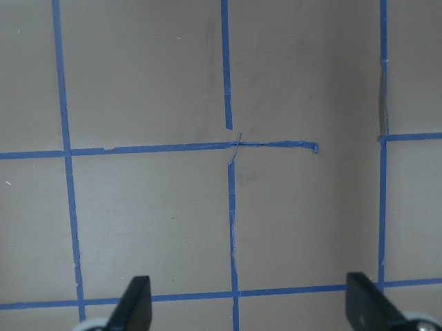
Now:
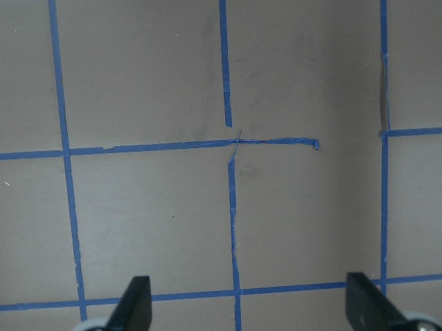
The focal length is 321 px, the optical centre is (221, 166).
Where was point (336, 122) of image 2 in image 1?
[336, 126]
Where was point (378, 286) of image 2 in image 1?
[378, 287]
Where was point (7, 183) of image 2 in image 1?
[8, 183]
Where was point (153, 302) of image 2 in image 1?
[153, 302]
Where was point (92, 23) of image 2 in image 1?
[95, 25]
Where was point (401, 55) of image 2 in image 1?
[400, 61]
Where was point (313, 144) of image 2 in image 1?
[313, 147]
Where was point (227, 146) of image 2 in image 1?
[227, 148]
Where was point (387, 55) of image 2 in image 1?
[386, 60]
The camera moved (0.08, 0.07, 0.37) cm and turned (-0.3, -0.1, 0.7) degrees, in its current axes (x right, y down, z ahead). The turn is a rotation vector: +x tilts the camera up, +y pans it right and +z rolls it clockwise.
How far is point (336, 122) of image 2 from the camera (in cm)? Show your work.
In image 1: (336, 126)
Lens distortion: small
Without the rotation = (336, 126) rotated by (0.3, 0.1, -0.7) degrees = (336, 123)
Shift in y = 123 - 122 = 1 px, too small to triangulate
Estimated depth ≈ 48.7 cm
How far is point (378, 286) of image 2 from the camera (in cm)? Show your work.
In image 1: (378, 287)
Lens distortion: small
Without the rotation = (378, 287) rotated by (0.3, 0.1, -0.7) degrees = (380, 283)
Shift in y = 283 - 286 = -3 px, too small to triangulate
Estimated depth ≈ 52.0 cm
